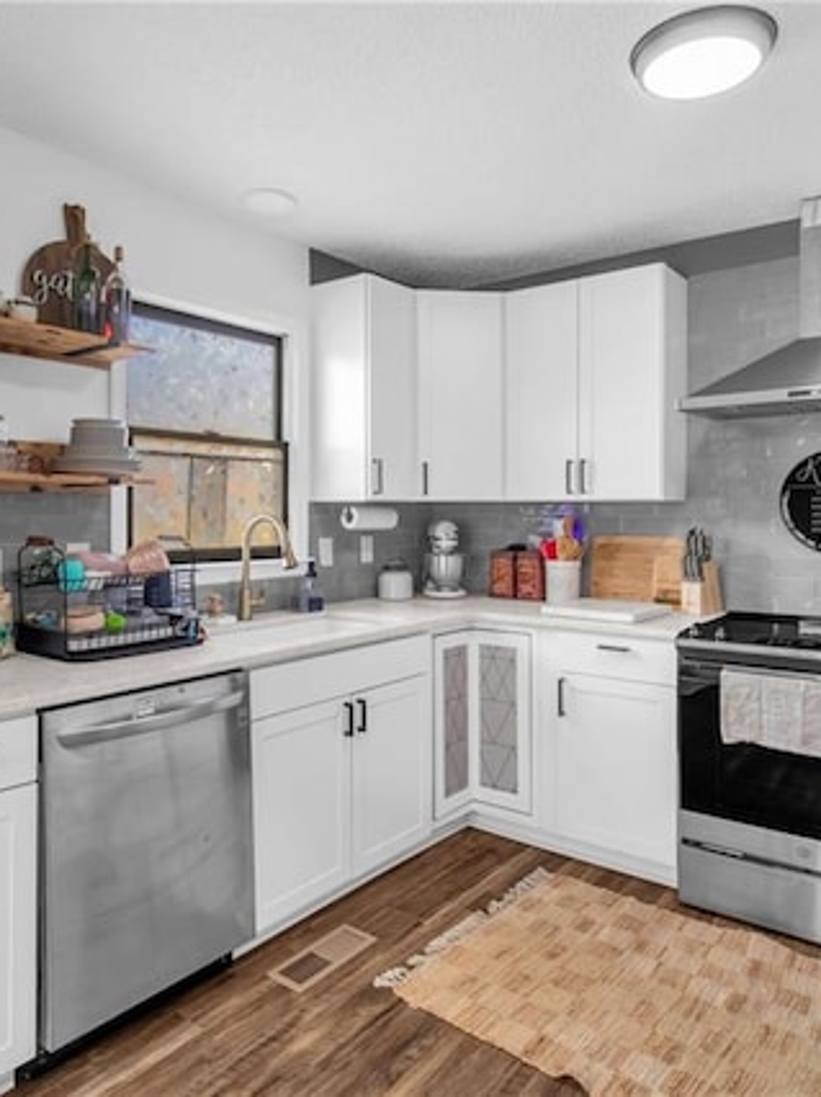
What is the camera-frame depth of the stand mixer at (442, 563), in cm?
402.7
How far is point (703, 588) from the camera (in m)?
3.386
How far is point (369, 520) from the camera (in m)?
3.704
